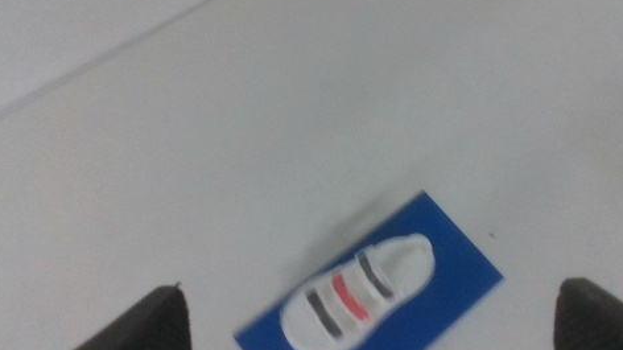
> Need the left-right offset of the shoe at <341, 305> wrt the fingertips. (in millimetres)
left 11 mm
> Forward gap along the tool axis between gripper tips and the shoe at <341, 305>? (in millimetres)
250 mm
